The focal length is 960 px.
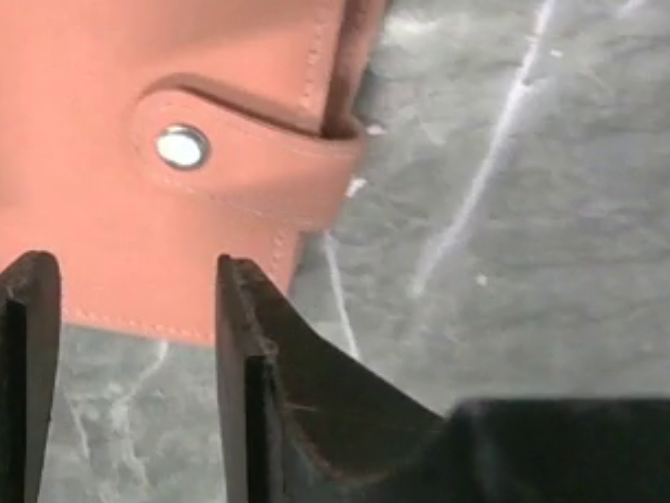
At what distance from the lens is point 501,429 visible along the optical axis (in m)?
0.042

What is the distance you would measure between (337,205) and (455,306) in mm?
48

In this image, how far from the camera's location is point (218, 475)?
0.271 meters

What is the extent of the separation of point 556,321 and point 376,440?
15.1cm

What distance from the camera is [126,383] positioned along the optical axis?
0.834 feet

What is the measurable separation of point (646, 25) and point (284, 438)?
127 mm

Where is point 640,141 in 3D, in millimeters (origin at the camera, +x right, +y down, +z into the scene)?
(58, -22, 196)

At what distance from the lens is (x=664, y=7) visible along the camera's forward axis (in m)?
0.180

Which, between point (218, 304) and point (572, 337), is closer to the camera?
point (218, 304)

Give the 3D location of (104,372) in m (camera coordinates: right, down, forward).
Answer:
(-0.062, 0.032, 0.253)

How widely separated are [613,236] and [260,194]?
0.075 m

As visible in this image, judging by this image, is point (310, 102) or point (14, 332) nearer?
point (14, 332)

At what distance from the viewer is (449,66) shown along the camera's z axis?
0.626ft

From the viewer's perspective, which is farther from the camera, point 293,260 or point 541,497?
point 293,260

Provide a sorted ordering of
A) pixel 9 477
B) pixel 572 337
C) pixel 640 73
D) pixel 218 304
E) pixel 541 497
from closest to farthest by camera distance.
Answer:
pixel 541 497, pixel 9 477, pixel 218 304, pixel 640 73, pixel 572 337

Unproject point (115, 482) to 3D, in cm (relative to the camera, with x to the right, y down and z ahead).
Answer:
(-6.5, 6.7, 27.9)

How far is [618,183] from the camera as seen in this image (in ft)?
0.665

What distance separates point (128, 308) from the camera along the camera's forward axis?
0.216m

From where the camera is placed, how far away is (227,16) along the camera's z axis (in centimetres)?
16.9

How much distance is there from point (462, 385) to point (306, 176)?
0.261ft

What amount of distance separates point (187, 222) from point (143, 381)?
0.234 ft

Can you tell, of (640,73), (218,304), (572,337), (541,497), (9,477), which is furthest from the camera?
(572,337)

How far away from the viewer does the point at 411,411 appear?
0.298ft
